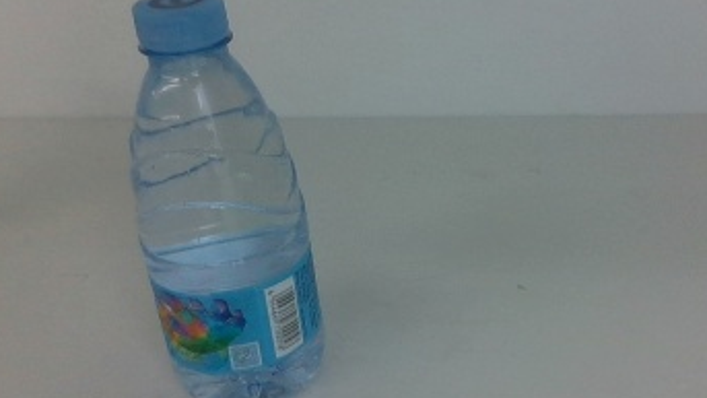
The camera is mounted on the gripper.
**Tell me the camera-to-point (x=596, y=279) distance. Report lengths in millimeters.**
450mm

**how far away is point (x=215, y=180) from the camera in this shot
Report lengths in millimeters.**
342mm

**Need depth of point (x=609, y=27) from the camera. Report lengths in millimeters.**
600mm

